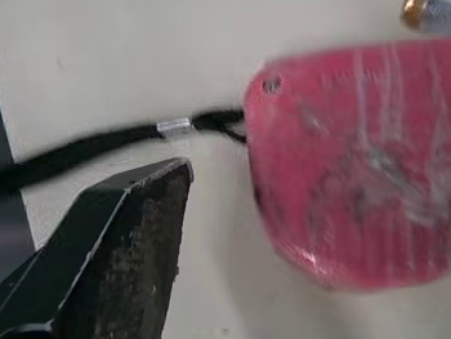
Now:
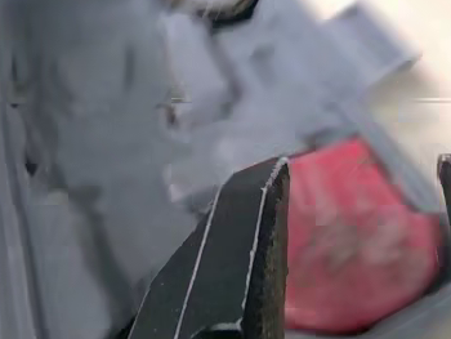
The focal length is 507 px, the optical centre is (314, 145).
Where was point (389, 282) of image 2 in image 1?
moved
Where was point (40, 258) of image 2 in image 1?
out of view
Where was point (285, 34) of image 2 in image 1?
out of view
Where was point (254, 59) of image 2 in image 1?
out of view
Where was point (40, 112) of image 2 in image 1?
out of view
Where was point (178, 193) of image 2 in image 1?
out of view
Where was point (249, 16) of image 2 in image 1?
out of view
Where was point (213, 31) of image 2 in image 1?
out of view
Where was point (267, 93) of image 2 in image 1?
out of view
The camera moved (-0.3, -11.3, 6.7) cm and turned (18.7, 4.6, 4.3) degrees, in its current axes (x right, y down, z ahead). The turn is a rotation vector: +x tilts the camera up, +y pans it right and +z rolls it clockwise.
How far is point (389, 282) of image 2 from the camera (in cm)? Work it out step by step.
Match in image 1: it moved, so can't triangulate
Estimated depth ≈ 14.2 cm
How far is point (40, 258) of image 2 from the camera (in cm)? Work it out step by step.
Match in image 1: out of view, so can't triangulate
Estimated depth ≈ 14.4 cm
